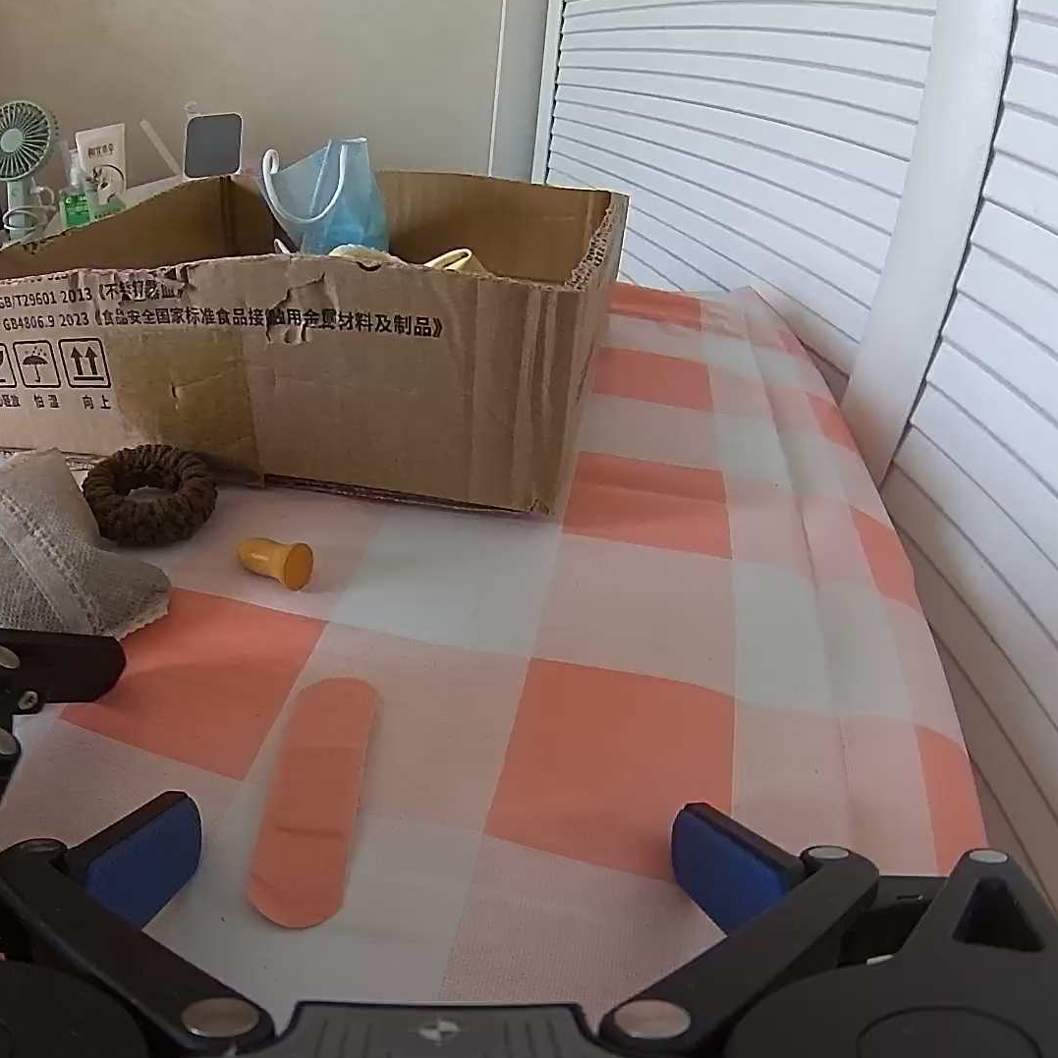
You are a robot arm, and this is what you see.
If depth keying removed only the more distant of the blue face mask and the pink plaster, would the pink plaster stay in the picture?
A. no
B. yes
B. yes
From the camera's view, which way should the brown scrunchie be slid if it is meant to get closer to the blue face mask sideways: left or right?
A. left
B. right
B. right
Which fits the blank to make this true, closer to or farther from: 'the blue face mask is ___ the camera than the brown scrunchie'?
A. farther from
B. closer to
A. farther from
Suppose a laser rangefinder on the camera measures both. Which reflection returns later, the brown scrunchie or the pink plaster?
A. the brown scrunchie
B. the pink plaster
A. the brown scrunchie
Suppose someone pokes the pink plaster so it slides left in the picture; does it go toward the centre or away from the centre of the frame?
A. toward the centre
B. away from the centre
B. away from the centre
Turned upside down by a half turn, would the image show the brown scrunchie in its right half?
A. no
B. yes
B. yes
